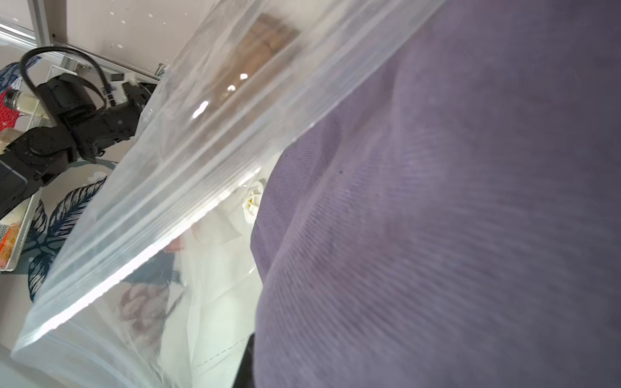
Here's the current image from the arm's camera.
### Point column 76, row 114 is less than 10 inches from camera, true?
no

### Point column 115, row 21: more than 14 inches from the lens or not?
yes

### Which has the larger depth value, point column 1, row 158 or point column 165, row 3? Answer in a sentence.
Point column 165, row 3 is further away.

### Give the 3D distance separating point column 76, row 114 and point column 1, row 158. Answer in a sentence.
That's roughly 5.0 inches.

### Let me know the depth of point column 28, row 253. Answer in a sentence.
I'd estimate 23.2 inches.

